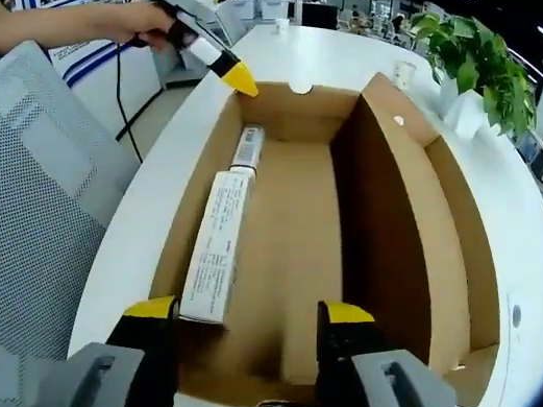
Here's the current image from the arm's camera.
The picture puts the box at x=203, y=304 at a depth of 12 centimetres.
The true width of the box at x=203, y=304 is 3 centimetres.
